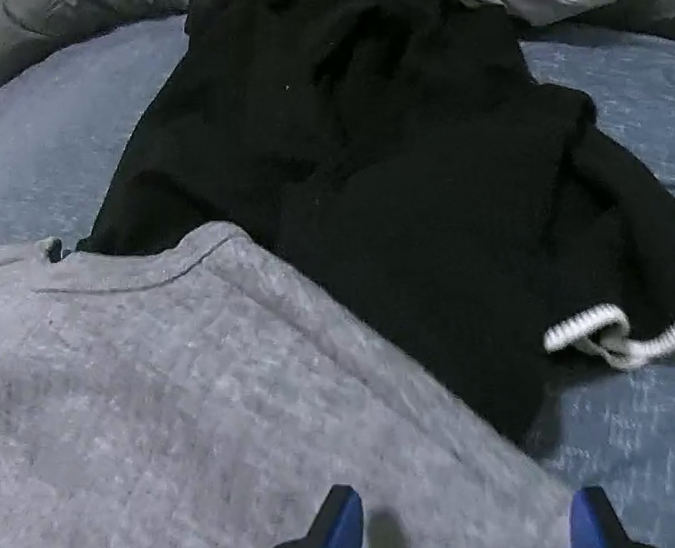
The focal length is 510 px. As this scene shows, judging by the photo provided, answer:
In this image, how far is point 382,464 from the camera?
0.134 m

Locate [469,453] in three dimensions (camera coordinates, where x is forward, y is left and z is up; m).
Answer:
(0.129, -0.035, -0.049)

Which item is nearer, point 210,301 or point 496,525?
point 496,525

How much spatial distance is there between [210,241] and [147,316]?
3.8 centimetres

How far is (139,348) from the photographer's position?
0.605 ft

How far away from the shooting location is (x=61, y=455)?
177 millimetres

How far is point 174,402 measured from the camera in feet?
0.545

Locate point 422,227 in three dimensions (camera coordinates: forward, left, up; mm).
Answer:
(200, -33, 18)

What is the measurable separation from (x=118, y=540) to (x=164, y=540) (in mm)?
22

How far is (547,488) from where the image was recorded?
121 mm

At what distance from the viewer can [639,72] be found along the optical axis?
1.146ft

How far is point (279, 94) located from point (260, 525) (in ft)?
0.799

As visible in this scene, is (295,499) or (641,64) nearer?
(295,499)

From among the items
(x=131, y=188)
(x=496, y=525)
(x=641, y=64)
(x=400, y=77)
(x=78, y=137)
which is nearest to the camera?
(x=496, y=525)

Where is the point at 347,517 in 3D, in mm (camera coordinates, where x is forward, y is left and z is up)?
(102, 0, -52)

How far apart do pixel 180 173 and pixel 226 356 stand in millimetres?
111

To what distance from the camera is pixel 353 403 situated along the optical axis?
145 millimetres

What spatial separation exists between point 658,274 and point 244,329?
158 millimetres

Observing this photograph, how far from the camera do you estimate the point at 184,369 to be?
17.1cm

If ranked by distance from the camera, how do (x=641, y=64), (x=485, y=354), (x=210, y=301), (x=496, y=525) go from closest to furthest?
(x=496, y=525)
(x=485, y=354)
(x=210, y=301)
(x=641, y=64)

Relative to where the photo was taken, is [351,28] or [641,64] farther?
[641,64]

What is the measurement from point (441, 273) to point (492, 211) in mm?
41

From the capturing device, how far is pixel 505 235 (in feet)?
0.628
